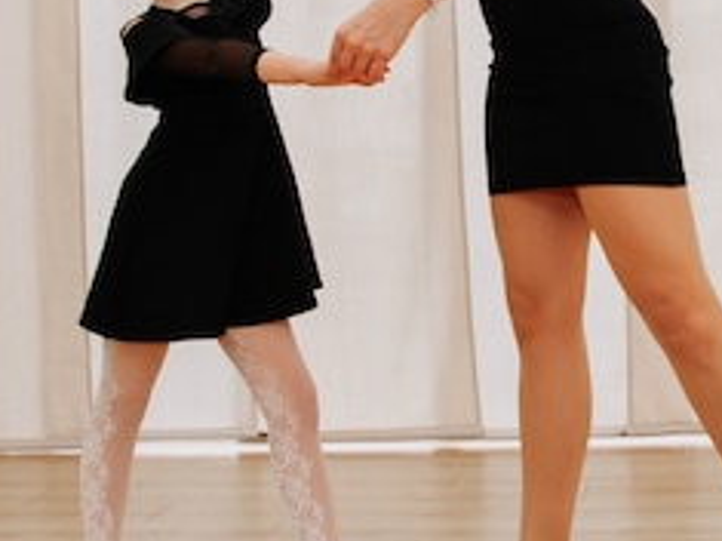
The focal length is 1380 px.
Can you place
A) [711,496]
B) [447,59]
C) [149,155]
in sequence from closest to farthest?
1. [149,155]
2. [711,496]
3. [447,59]

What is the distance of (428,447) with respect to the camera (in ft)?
12.6

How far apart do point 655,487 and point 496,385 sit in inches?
32.7

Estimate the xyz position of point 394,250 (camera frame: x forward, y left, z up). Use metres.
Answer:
(3.82, -0.10, 0.06)

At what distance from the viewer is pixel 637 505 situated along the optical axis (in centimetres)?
294

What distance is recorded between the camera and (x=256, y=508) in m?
3.20

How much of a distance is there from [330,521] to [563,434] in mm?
395

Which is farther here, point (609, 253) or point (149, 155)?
point (149, 155)

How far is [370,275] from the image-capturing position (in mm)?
3832

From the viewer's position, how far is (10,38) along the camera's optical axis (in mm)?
4085

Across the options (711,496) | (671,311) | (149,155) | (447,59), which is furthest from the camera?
(447,59)

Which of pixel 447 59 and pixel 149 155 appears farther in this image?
pixel 447 59

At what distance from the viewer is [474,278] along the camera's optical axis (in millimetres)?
3925

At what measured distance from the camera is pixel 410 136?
3.79 m

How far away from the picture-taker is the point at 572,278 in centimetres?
185

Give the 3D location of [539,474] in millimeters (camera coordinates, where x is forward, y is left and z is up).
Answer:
(1868, -240, -272)

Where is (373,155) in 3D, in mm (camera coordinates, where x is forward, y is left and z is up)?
(3816, -36, 320)

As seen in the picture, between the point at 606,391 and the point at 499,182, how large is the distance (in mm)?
2070

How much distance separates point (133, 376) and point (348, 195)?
182cm

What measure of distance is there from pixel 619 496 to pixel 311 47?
1547 mm

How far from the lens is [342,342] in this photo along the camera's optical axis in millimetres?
3855

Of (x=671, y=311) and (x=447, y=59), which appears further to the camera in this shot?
(x=447, y=59)

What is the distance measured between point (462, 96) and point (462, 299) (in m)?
0.57
